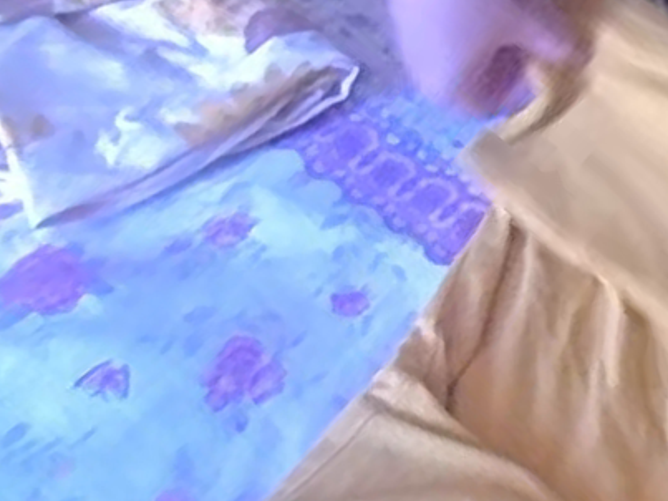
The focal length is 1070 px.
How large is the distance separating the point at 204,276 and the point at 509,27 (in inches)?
7.89

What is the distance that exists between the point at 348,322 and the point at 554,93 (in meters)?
0.158

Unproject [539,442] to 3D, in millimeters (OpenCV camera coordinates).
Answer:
(93, 86, 485)

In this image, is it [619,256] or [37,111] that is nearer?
[619,256]

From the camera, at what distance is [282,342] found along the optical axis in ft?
1.737

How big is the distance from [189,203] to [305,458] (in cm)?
17.1

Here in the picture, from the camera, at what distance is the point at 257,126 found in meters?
0.591

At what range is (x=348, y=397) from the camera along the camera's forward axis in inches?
19.93

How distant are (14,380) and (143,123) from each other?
0.149m

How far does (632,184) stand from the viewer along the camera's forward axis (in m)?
0.522

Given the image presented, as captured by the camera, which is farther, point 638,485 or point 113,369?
point 113,369

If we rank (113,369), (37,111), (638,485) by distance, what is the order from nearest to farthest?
(638,485) < (113,369) < (37,111)

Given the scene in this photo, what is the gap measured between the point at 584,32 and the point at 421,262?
14.4 cm

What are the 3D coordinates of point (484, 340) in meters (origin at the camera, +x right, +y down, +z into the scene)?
(0.072, 0.043, 0.513)

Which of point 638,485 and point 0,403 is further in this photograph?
point 0,403

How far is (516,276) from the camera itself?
0.529 meters

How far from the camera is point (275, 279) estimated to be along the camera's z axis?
554 mm

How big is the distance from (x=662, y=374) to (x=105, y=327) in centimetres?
26.9

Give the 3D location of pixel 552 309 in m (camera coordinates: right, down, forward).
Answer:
(0.106, 0.028, 0.518)

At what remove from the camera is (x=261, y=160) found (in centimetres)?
59.5

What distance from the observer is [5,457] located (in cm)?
50.0

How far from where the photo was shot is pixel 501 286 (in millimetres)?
527

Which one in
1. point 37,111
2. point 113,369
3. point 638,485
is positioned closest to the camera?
point 638,485
